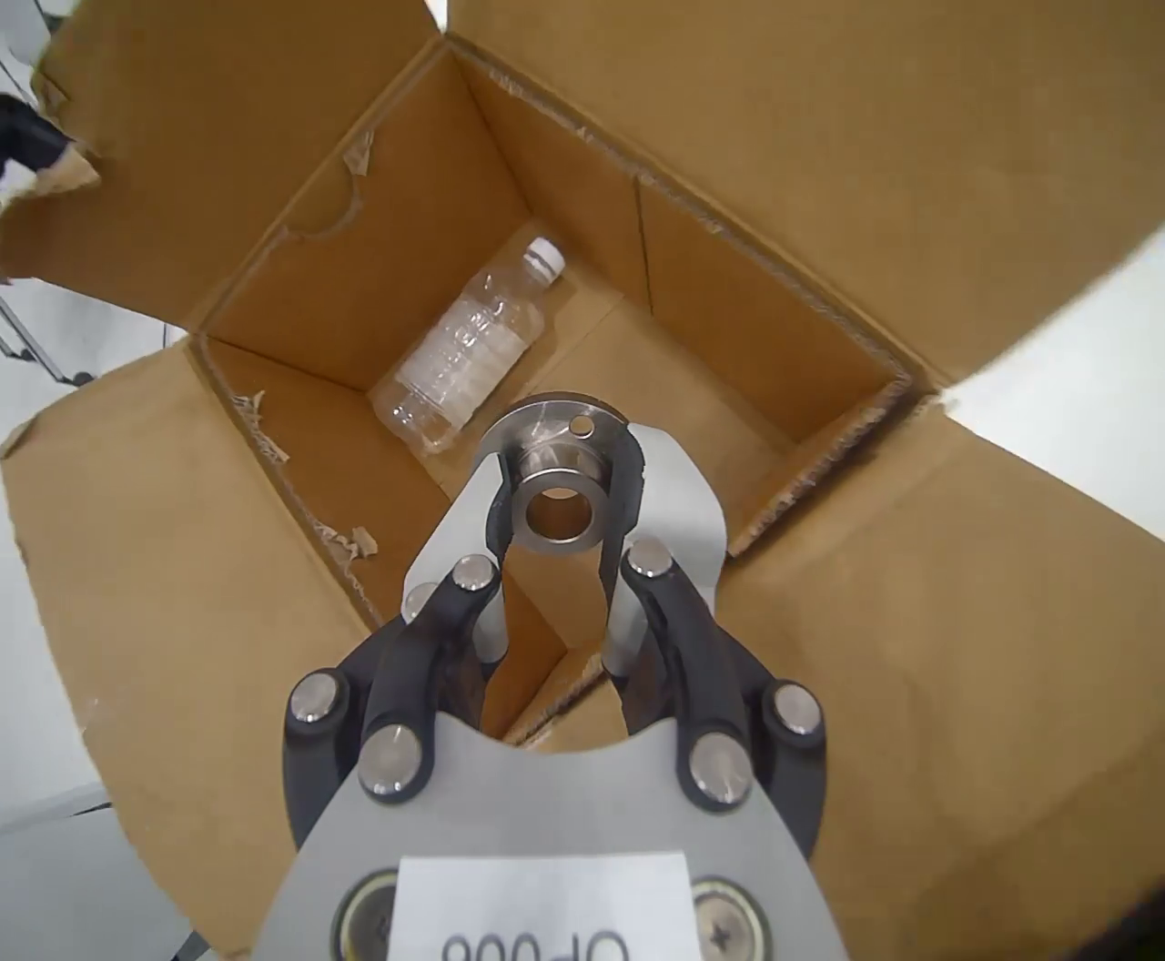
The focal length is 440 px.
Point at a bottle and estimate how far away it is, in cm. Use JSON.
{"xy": [471, 348], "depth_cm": 32.2}
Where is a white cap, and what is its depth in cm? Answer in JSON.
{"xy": [543, 255], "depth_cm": 31.9}
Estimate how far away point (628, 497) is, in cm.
10.5
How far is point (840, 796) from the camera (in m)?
0.121
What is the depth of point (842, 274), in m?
0.151
